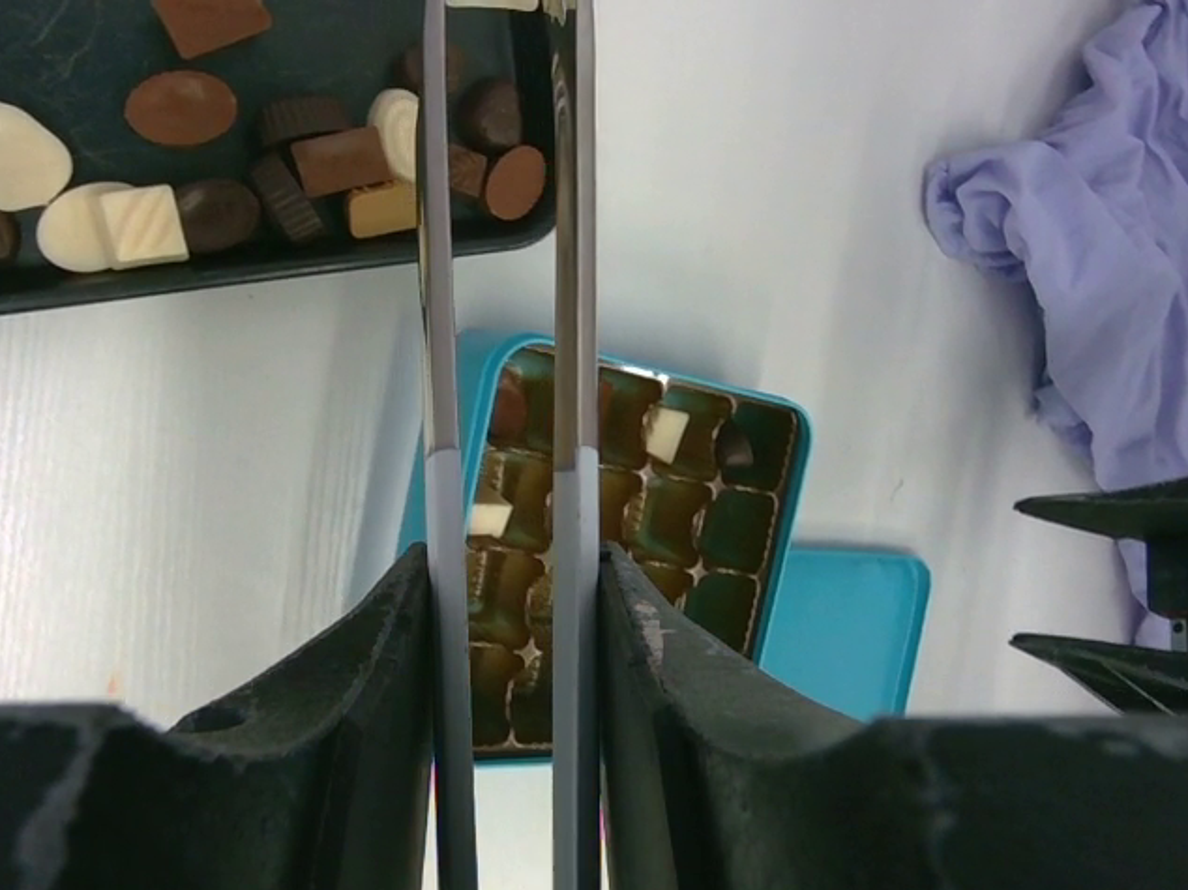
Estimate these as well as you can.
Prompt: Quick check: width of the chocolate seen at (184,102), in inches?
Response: Approx. 1.0 in

